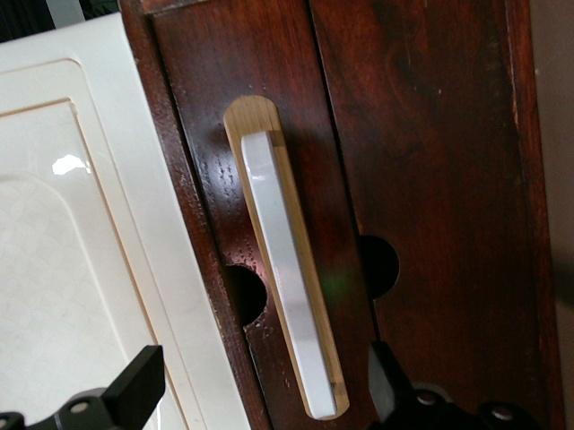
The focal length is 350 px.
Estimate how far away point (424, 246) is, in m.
0.207
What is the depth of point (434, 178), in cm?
19.8
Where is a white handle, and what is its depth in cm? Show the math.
Pixel: (257, 152)
Edges: (274, 279), (302, 272)
Size in pixels = √((302 − 274)² + (279 − 272)²) = 29 px
True size ≈ 1.4 cm
Distance = focal length × true size ÷ size in pixels = 350 × 1.4 ÷ 29 = 16.9 cm
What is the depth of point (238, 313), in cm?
21.7
